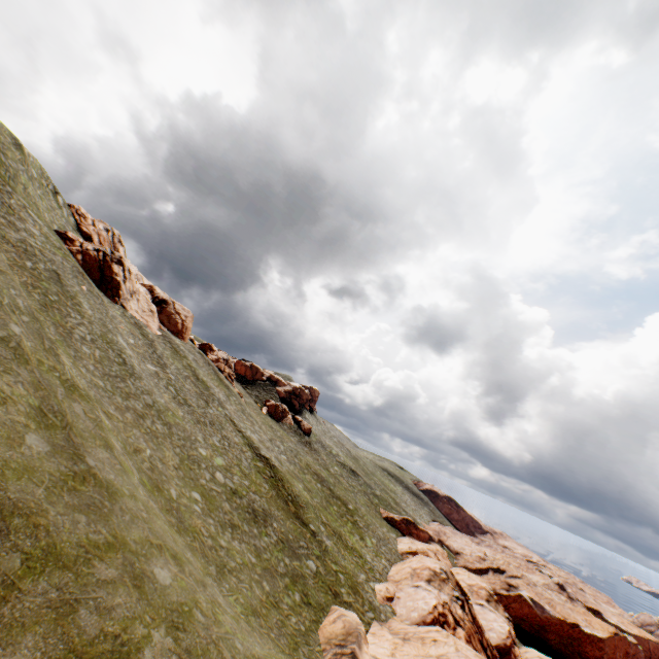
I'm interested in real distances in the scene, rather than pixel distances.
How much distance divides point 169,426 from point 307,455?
40327mm

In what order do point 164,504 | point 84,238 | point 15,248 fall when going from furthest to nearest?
point 84,238 → point 15,248 → point 164,504

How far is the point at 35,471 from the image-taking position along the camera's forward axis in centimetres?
1287

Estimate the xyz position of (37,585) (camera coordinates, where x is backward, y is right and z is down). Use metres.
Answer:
(-10.26, -9.09, 7.97)

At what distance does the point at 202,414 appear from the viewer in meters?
42.2

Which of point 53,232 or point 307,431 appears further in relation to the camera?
point 307,431

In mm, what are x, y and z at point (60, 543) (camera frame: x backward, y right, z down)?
(-11602, -9481, 7523)

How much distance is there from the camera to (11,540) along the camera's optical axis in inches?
416

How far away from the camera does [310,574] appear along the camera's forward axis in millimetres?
32656

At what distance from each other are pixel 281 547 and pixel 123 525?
22.7 metres

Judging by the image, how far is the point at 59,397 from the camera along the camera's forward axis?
16953mm

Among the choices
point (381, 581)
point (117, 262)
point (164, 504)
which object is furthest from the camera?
point (117, 262)

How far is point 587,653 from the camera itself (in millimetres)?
60719

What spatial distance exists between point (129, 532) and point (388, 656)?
27003 mm

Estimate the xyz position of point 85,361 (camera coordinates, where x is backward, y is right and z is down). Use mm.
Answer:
(-27641, -20428, 2721)

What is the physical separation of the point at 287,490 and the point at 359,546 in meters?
14.9

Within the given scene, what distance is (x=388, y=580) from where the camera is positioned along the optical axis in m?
44.4

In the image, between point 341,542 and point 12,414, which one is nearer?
point 12,414

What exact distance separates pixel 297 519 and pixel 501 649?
33.0 metres

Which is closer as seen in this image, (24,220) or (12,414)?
(12,414)

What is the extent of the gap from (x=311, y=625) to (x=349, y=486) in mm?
44201

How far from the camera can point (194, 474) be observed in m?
30.4

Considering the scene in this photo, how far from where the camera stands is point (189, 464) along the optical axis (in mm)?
30984
